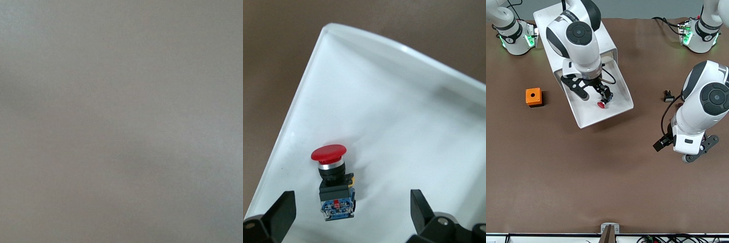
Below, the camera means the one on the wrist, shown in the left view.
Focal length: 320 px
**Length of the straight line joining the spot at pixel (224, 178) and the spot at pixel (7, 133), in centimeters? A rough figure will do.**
My estimate is 29 cm.

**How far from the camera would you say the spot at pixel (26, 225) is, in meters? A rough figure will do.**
Somewhere near 0.42 m.

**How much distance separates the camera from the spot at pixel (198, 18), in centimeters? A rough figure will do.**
Estimated at 41 cm.

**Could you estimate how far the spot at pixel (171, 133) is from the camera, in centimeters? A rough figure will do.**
Depth: 42 cm.

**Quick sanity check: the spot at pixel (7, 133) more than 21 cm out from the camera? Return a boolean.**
True

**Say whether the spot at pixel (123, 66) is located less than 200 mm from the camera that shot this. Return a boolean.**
False

